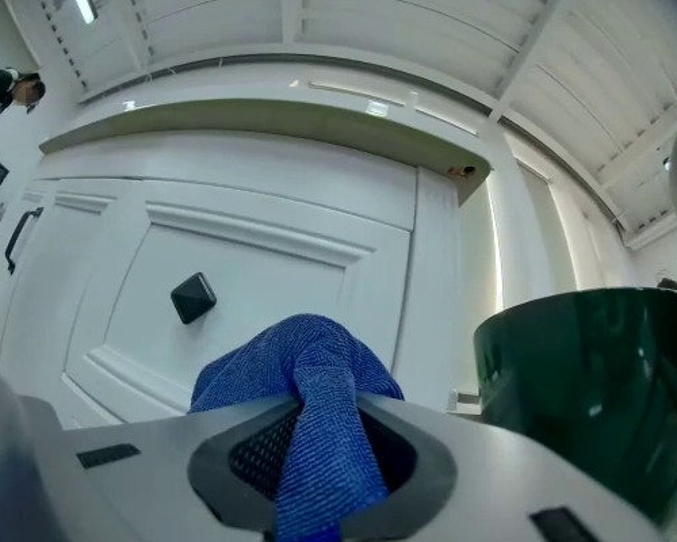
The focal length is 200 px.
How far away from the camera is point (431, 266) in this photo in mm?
169

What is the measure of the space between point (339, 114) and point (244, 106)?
110 millimetres

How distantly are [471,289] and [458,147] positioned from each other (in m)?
0.966

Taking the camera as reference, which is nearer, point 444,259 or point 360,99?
point 444,259

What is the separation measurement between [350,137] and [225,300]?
0.686 ft

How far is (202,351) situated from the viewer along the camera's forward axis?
4.96 inches

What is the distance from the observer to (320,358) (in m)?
0.096

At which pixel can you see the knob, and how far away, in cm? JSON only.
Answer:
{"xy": [192, 294], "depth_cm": 12.3}

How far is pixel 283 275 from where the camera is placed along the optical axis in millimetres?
154

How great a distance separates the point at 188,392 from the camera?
111 mm

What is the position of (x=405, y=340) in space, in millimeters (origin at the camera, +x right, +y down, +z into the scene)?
(50, 51, 143)

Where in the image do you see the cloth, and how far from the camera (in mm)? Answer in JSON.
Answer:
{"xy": [301, 369], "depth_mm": 92}

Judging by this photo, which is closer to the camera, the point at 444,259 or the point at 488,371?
the point at 444,259

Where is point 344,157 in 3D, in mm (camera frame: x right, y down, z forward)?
(8, -124, 211)

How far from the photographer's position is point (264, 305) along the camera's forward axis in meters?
0.144

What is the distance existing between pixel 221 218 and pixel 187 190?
0.196 feet

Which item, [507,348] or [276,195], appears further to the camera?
[507,348]

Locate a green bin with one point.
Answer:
(600, 382)

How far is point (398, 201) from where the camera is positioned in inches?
7.69

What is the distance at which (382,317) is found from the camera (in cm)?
14.8
